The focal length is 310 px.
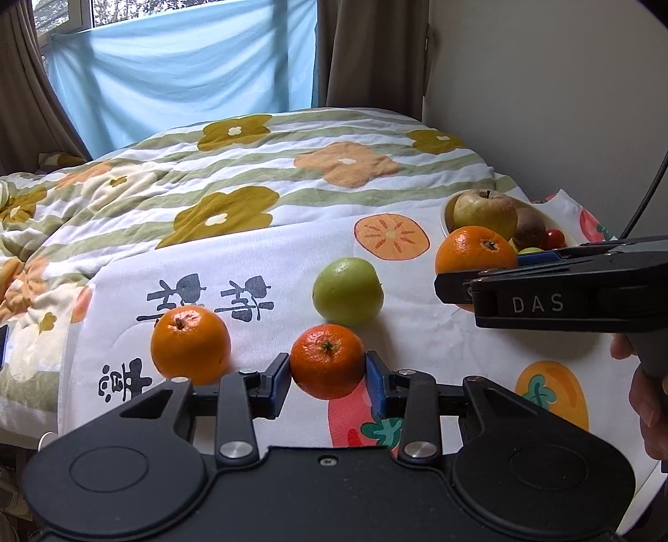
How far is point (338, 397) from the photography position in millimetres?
135

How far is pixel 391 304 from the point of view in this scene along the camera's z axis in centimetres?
26.9

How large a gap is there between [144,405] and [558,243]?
41.0 centimetres

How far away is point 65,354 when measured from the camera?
7.63 inches

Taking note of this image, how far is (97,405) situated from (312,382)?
0.195 meters

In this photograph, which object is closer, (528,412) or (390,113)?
(528,412)

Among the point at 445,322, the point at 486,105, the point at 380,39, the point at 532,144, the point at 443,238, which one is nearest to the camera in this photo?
the point at 445,322

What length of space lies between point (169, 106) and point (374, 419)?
60.41 inches

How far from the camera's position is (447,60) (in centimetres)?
108.2

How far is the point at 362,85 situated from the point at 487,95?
1.923ft

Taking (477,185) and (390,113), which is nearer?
(477,185)

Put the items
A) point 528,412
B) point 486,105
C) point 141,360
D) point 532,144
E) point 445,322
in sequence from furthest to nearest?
point 486,105
point 532,144
point 445,322
point 141,360
point 528,412

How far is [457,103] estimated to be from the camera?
3.714ft

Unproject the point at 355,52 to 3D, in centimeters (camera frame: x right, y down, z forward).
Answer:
(10.1, -98.1, 114.7)

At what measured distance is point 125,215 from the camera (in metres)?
0.679

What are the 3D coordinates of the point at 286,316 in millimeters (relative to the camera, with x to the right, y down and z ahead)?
(-40, 38, 256)

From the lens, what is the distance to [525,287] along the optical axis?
9.0cm

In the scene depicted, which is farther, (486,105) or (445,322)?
(486,105)

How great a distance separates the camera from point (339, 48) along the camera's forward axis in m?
1.116

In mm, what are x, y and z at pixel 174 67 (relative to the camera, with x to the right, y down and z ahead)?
(-714, -940, 1056)

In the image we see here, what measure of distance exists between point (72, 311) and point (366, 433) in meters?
0.297

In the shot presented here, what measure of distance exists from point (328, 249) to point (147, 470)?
11.11 inches

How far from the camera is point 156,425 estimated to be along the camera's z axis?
0.205 ft
